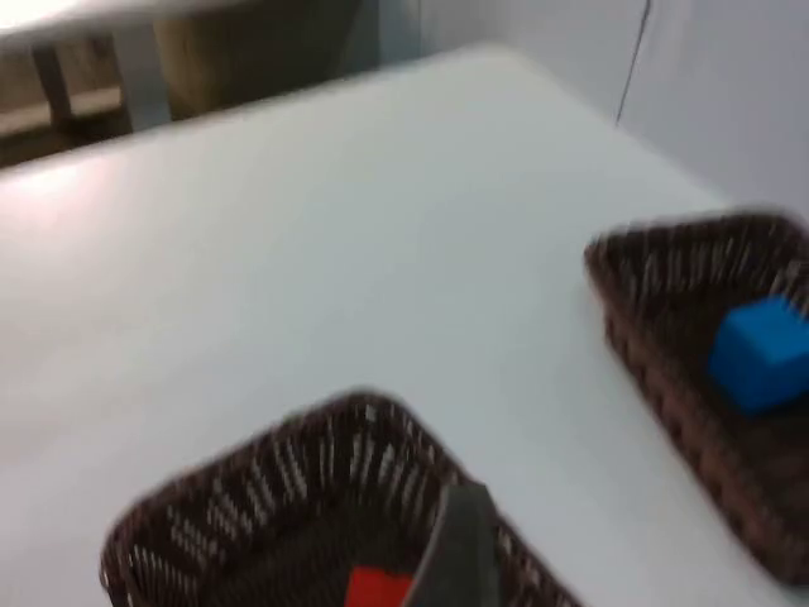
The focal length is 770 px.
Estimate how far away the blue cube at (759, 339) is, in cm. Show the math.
Actual span: about 8.4 cm
Endpoints: (759, 301), (759, 411)
Apparent span = 411 - 301 = 110 px
Depth = focal length * actual span / apparent span = 770 * 8.4 / 110 = 58.8 cm
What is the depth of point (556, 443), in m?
0.571
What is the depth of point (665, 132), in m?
0.781
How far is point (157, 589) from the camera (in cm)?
43.0
